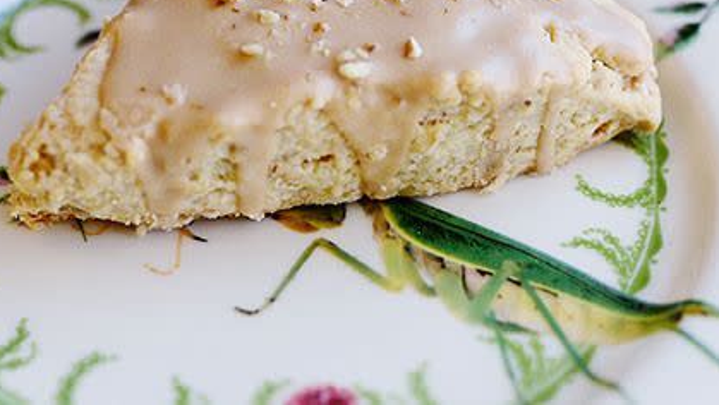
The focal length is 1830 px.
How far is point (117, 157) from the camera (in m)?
0.309
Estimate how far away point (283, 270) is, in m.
0.318
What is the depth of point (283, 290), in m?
0.314
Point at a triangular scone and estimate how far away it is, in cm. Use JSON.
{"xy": [338, 66], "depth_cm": 31.4}
